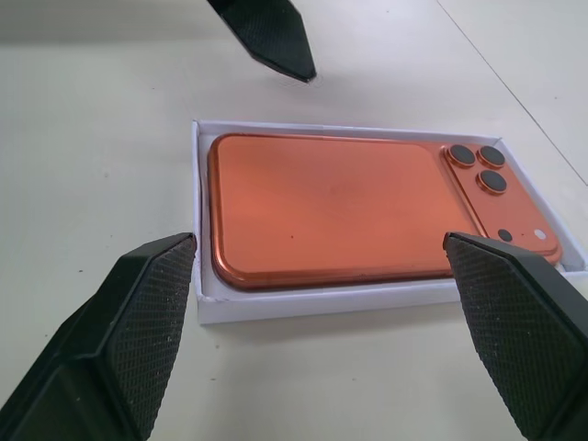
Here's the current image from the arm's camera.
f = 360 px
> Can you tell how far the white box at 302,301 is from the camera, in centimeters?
14
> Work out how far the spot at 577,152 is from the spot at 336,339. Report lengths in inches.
9
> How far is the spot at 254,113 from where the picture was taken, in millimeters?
209
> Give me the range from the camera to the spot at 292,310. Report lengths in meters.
0.14
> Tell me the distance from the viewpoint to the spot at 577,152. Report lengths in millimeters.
252
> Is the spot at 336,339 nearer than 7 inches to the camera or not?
yes
